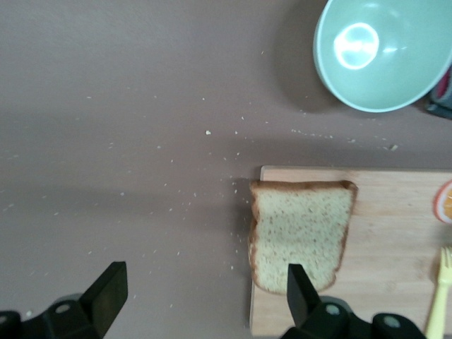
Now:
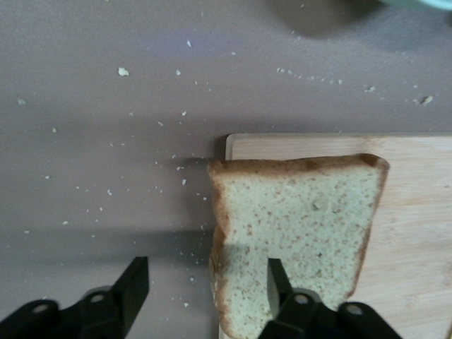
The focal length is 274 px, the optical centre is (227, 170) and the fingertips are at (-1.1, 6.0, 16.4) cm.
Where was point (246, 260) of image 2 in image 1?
[269, 238]
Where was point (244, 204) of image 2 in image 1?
[268, 205]
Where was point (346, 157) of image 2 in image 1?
[331, 182]
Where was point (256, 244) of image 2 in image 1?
[275, 229]
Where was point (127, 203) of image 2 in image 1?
[203, 201]
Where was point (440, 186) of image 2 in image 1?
[404, 204]
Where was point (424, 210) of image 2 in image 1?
[394, 220]
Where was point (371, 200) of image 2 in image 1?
[347, 209]
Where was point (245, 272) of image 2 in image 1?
[268, 245]
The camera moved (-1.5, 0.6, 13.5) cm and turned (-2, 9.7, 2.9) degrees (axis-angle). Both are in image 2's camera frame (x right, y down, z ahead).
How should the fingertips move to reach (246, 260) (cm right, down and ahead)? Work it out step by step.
Same point in image 1: (269, 238)
Lens distortion: small
Corrected for the turn = (269, 238) rotated by (2, -9.7, -2.9) degrees = (225, 226)
Disparity in y = 226 − 260 = -34 px
Pixels from centre = 226 − 170 = 56 px
Depth = (focal length × move down − pixels from centre × move ahead) ÷ disparity = (274 × 0.6 − 56 × 13.5) ÷ (-34) = (164.4 − 756) ÷ (-34) = -591.6 ÷ (-34) = 17.4 cm
Right of the camera = (x − centre x) × depth ÷ focal length = (246 − 227) × 17.4 ÷ 274 = 1.2 cm
Down from the camera = (y − centre y) × depth ÷ focal length = (260 − 170) × 17.4 ÷ 274 = 5.7 cm
From the fingertips = (right, down, depth) − fingertips = (1.2, 5.7, 17.4) − (-1.1, 6.0, 16.4) = (2.3, -0.3, 1.0) cm
Between the fingers? maybe
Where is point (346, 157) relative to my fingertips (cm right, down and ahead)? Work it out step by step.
Same point in image 1: (331, 182)
Lens distortion: small
Corrected for the turn = (331, 182) rotated by (2, -9.7, -2.9) degrees = (281, 168)
Disparity in x = 281 − 346 = -65 px
Pixels from centre = 281 − 227 = 54 px
Depth = (focal length × move right − pixels from centre × move ahead) ÷ disparity = (274 × (-1.5) − 54 × 13.5) ÷ (-65) = (-411 − 729) ÷ (-65) = -1140 ÷ (-65) = 17.5 cm
Right of the camera = (x − centre x) × depth ÷ focal length = (346 − 227) × 17.5 ÷ 274 = 7.6 cm
Down from the camera = (y − centre y) × depth ÷ focal length = (157 − 170) × 17.5 ÷ 274 = -0.8 cm
From the fingertips = (right, down, depth) − fingertips = (7.6, -0.8, 17.5) − (-1.1, 6.0, 16.4) = (8.7, -6.8, 1.1) cm
Between the fingers? no
